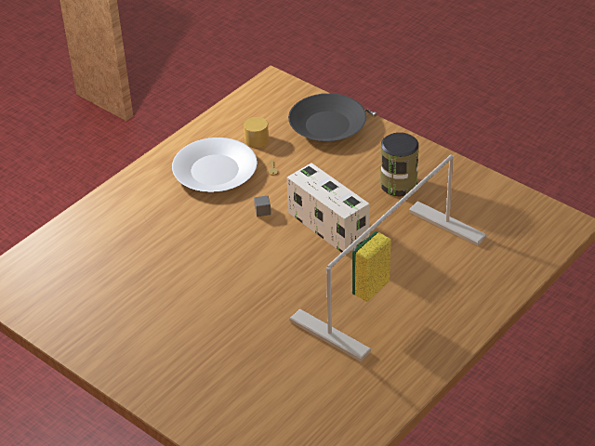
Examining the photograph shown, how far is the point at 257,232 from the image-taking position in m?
2.55

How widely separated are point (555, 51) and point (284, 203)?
195.7 centimetres

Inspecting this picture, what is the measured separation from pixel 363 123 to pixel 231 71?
1.57 metres

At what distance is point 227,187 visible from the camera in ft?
8.62

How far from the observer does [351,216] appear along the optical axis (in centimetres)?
244.4

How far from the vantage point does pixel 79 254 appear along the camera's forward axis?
2517 millimetres

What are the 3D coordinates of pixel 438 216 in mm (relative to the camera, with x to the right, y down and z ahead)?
(273, -12, 2549)

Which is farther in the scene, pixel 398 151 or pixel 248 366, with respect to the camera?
pixel 398 151

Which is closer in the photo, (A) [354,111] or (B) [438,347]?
(B) [438,347]

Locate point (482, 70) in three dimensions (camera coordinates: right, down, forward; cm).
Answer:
(59.3, -49.1, 422.1)

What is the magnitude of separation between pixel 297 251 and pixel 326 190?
129 millimetres

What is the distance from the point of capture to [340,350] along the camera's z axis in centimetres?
231.4

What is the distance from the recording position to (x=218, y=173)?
105.43 inches

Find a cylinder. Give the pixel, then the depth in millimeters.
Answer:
(256, 132), 2713 millimeters

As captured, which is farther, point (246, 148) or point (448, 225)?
point (246, 148)

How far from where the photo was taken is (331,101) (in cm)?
282.8

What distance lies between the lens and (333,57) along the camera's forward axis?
169.20 inches

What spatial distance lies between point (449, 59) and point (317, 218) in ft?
6.22

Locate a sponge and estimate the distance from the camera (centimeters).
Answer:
[371,266], 227.4 centimeters
